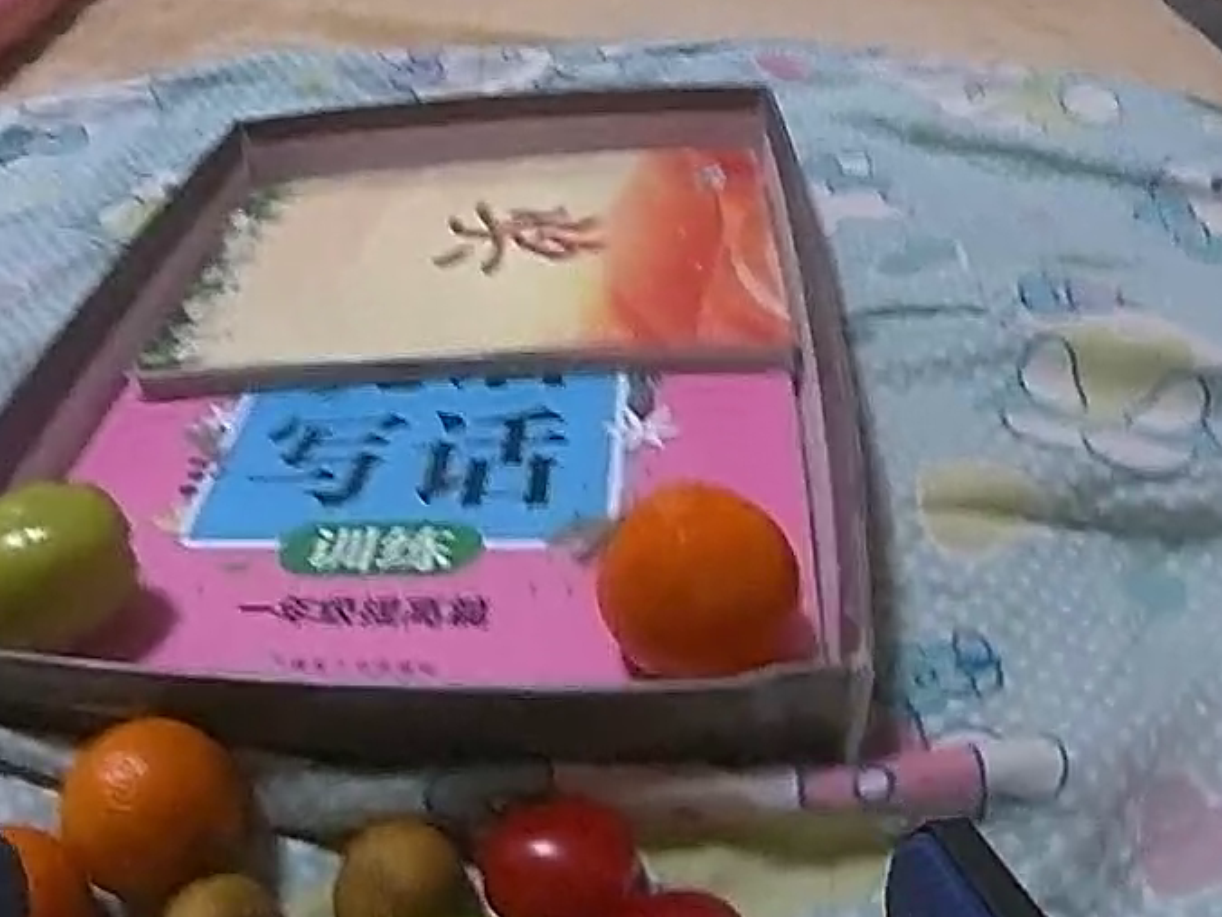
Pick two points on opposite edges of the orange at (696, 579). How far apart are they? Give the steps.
Physical size ≈ 4.1 cm
Opposite edges: (595, 590), (802, 569)
Size in pixels = sqrt((802 - 595)^2 + (590 - 569)^2) = 208 px
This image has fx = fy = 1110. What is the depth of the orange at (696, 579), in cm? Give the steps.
Distance from the camera = focal length * physical size / size in pixels = 1110 * 4.1 / 208 = 21.9 cm
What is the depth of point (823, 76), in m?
0.461
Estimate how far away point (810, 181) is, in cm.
40.3
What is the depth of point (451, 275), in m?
0.353
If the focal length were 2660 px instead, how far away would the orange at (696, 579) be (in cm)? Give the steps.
Distance from the camera = focal length * physical size / size in pixels = 2660 * 4.1 / 208 = 52.4 cm
